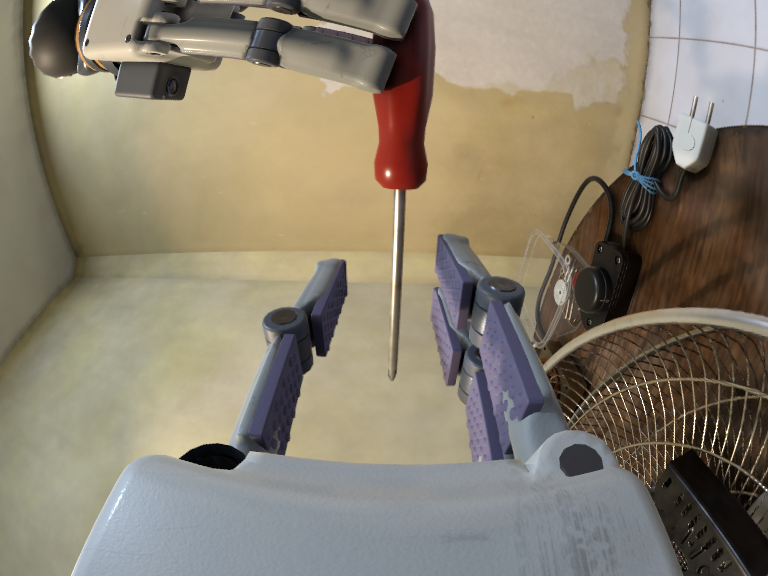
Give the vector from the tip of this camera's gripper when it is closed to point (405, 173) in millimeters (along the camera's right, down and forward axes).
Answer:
(7, -55, 4)

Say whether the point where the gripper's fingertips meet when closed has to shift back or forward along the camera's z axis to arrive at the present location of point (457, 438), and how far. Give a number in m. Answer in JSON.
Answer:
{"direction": "forward", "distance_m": 0.515}

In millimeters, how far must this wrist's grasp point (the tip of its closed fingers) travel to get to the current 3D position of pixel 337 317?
23

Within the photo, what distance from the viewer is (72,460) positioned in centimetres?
46.5

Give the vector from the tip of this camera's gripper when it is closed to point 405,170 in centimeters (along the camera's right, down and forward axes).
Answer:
(0.7, -5.6, 0.4)

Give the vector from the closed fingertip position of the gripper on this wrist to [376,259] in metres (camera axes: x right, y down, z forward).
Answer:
(-0.029, -0.105, 0.990)

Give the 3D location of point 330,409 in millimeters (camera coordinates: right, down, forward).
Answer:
(-127, 289, 708)

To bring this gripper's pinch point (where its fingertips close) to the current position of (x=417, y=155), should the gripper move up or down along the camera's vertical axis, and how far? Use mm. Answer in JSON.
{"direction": "up", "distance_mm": 63}

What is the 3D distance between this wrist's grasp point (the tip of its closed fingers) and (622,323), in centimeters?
12.4

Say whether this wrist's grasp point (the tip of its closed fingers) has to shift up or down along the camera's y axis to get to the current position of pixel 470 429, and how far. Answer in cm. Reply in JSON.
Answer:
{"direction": "down", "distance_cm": 4.0}

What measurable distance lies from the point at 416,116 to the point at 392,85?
0.02 meters

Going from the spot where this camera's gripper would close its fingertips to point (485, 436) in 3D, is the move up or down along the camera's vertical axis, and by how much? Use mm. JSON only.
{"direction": "down", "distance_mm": 35}

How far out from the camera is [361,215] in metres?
1.04

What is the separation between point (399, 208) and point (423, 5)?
0.10 m

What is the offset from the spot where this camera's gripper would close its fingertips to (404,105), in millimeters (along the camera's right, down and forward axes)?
(6, -82, -9)

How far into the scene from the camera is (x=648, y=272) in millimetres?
236

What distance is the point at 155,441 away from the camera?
0.58 m

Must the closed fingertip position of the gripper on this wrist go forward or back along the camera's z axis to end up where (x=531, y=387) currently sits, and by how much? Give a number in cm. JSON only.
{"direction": "back", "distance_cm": 7.7}

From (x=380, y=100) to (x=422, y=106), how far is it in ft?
0.06

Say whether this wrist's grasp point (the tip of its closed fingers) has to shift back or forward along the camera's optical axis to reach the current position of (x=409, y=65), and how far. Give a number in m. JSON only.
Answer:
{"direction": "back", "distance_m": 0.019}
